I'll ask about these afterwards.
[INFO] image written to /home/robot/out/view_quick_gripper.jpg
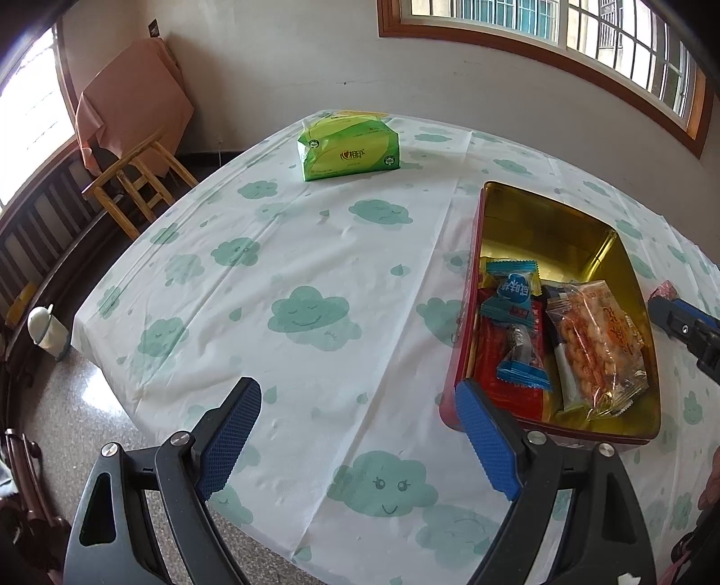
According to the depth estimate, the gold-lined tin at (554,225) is 25 cm from the camera.
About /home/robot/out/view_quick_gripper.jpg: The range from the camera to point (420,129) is 46 cm.
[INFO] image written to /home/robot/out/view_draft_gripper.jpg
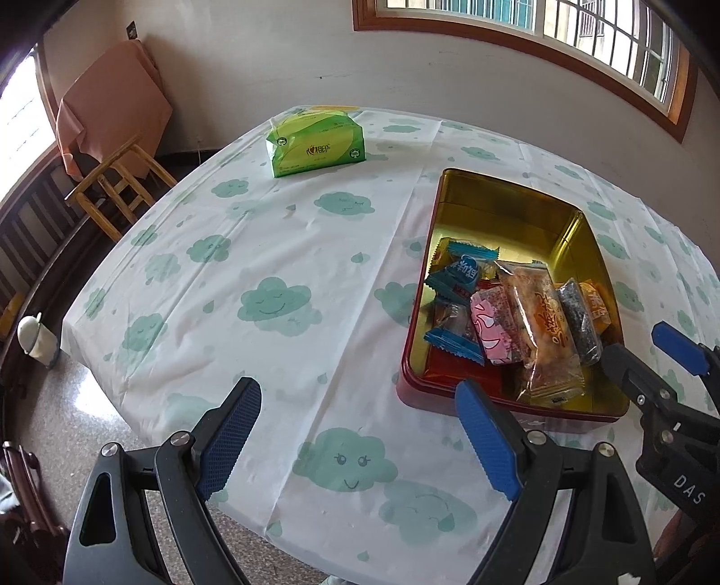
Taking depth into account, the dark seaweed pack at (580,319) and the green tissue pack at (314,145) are 36 cm apart.
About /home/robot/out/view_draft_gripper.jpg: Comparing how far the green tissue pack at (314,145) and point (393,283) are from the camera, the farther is the green tissue pack at (314,145).
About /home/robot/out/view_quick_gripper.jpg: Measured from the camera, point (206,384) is 19 cm away.
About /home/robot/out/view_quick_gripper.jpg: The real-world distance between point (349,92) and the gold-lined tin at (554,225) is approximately 125 cm.
